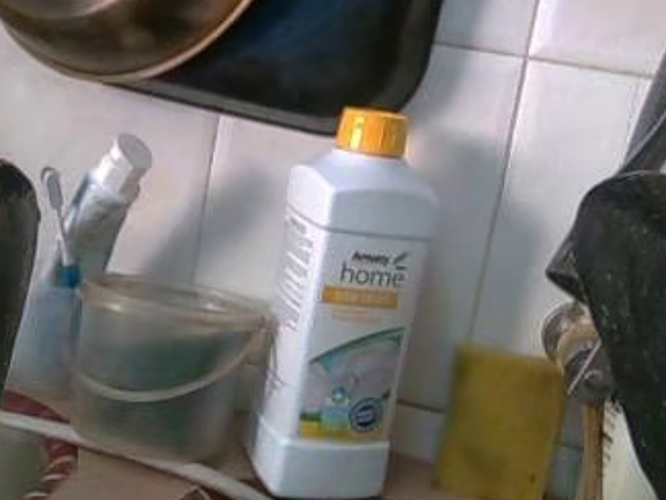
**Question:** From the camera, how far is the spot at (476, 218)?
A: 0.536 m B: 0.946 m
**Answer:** A

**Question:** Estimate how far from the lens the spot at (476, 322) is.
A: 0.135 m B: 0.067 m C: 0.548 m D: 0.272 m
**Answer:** C

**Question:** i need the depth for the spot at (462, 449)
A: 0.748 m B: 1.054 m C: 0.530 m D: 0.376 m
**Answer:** C

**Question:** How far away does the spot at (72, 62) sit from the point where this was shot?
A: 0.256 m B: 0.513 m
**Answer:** B

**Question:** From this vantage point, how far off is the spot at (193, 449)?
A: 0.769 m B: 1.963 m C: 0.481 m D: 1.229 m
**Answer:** C

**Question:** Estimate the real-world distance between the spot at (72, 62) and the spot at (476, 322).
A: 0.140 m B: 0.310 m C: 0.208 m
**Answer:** B

